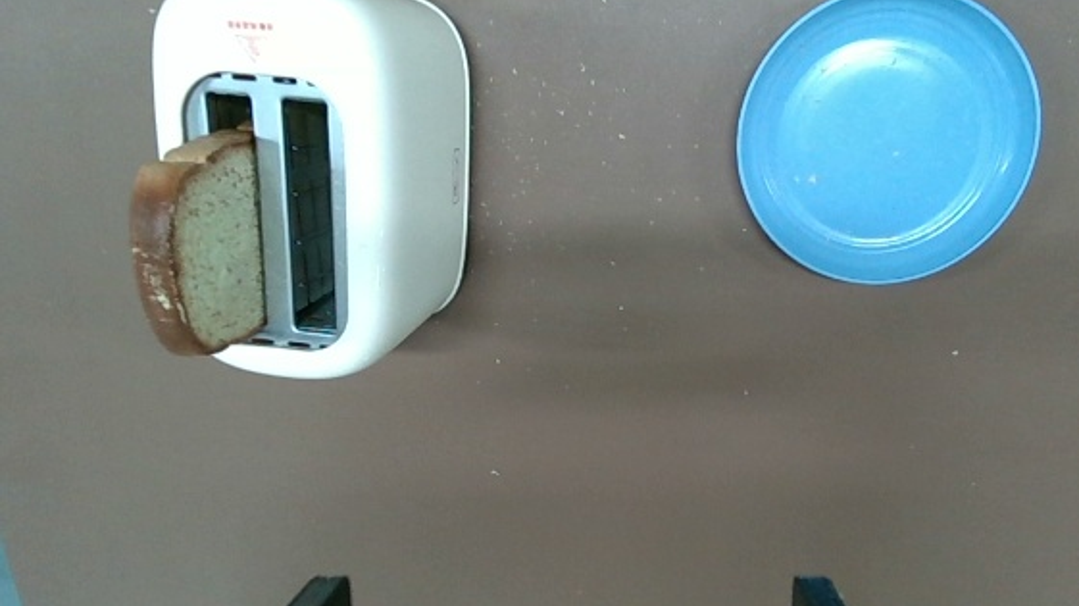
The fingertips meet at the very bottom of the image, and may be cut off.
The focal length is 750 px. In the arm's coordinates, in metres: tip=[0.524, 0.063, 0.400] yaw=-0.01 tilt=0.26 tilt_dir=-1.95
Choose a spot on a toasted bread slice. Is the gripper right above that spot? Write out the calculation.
Toasted bread slice: pixel (195, 216)
Spot straight below the gripper: (659, 213)
Gap right in the image ≈ -0.209 m
Gap up in the image ≈ 0.044 m
Image right, in the arm's axes = (cos(yaw), sin(yaw)) = (cos(-0.01), sin(-0.01)) = (1.000, -0.010)
Image up, in the arm's axes = (-sin(yaw), cos(yaw)) = (0.010, 1.000)
Move = gap right × image right + gap up × image up = -0.209 × (1.000, -0.010) + 0.044 × (0.010, 1.000) = (-0.209, 0.046) m
New position = tip + move = (0.524, 0.063) + (-0.209, 0.046) = (0.315, 0.109) m
Length of the move = √((-0.209)² + 0.046²) = 0.214 m
Lined up (within 0.02 m)? 0.214 ≥ 0.02, so no
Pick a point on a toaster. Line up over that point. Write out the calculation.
Toaster: pixel (343, 70)
Spot straight below the gripper: (659, 213)
Gap right in the image ≈ -0.152 m
Gap up in the image ≈ 0.107 m
Image right, in the arm's axes = (cos(yaw), sin(yaw)) = (cos(-0.01), sin(-0.01)) = (1.000, -0.010)
Image up, in the arm's axes = (-sin(yaw), cos(yaw)) = (0.010, 1.000)
Move = gap right × image right + gap up × image up = -0.152 × (1.000, -0.010) + 0.107 × (0.010, 1.000) = (-0.151, 0.109) m
New position = tip + move = (0.524, 0.063) + (-0.151, 0.109) = (0.373, 0.172) m
Length of the move = √((-0.151)² + 0.109²) = 0.186 m
Lined up to begin with (within 0.02 m)? 0.186 ≥ 0.02, so no
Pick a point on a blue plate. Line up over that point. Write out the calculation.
Blue plate: pixel (891, 120)
Spot straight below the gripper: (659, 213)
Gap right in the image ≈ 0.159 m
Gap up in the image ≈ 0.066 m
Image right, in the arm's axes = (cos(yaw), sin(yaw)) = (cos(-0.01), sin(-0.01)) = (1.000, -0.010)
Image up, in the arm's axes = (-sin(yaw), cos(yaw)) = (0.010, 1.000)
Move = gap right × image right + gap up × image up = 0.159 × (1.000, -0.010) + 0.066 × (0.010, 1.000) = (0.160, 0.064) m
New position = tip + move = (0.524, 0.063) + (0.160, 0.064) = (0.684, 0.127) m
Length of the move = √(0.160² + 0.064²) = 0.172 m
Lined up to begin with (within 0.02 m)? 0.172 ≥ 0.02, so no
